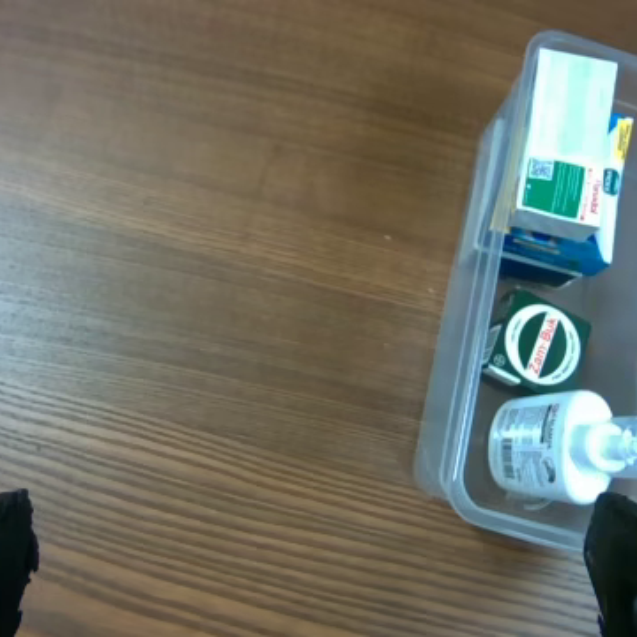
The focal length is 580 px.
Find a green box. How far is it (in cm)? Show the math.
Position in the image: (538, 335)
Opposite edges: (524, 387), (548, 304)
Span in pixels = sqrt((548 - 524)^2 + (387 - 304)^2) = 86 px
Real span ≈ 6.2 cm
Distance = focal length * real span / span in pixels = 580 * 6.2 / 86 = 41.8 cm
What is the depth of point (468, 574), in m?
0.383
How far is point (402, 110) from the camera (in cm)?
47.0
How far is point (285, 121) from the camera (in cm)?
45.3
